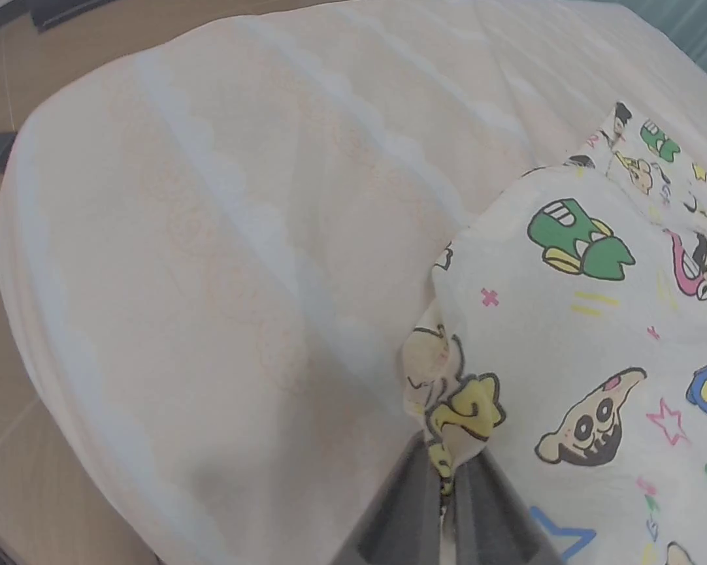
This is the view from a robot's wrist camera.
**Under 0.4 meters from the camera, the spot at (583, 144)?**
Yes

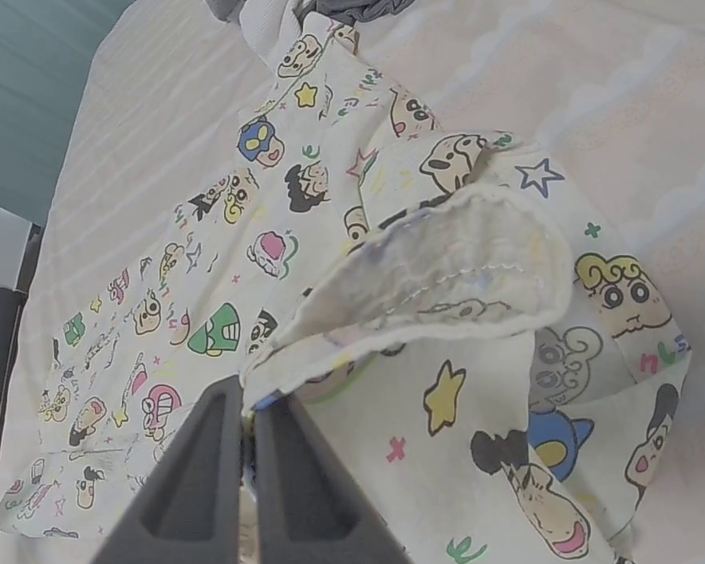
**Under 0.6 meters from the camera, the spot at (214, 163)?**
Yes

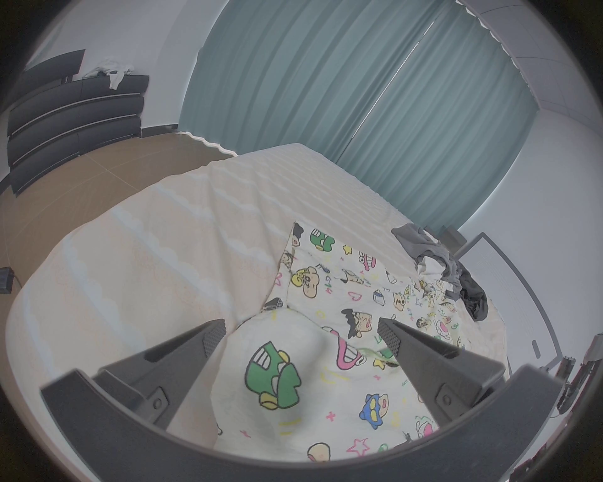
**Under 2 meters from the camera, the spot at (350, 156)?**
Yes

